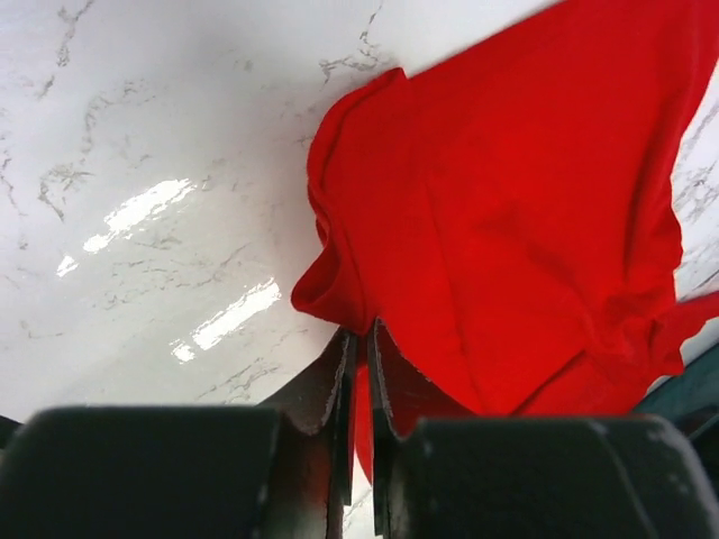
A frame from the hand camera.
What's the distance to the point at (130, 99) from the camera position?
about 14.5cm

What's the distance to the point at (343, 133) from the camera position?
about 18.2cm

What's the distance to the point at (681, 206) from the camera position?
about 36.2cm

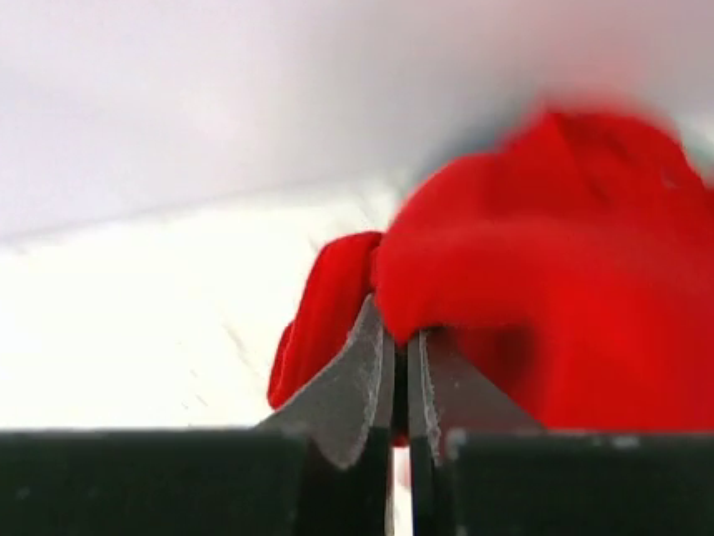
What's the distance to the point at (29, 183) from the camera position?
about 65.7cm

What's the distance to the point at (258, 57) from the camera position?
about 51.9cm

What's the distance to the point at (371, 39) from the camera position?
about 50.8cm

